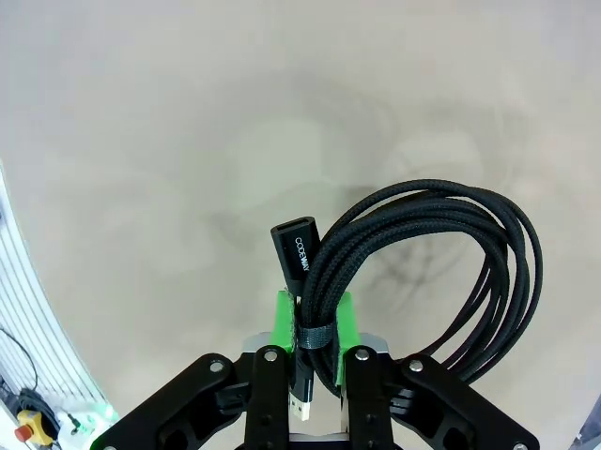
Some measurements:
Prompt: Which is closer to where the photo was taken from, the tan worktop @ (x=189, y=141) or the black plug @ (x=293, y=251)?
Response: black plug

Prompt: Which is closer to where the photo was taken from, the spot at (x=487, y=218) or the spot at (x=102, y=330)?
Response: spot at (x=487, y=218)

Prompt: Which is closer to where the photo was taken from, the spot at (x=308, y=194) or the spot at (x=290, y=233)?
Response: spot at (x=290, y=233)

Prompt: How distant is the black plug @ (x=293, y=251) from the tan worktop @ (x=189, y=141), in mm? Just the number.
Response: 114

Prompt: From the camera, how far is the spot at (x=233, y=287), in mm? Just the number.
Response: 233

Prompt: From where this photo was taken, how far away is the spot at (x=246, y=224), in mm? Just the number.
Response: 216

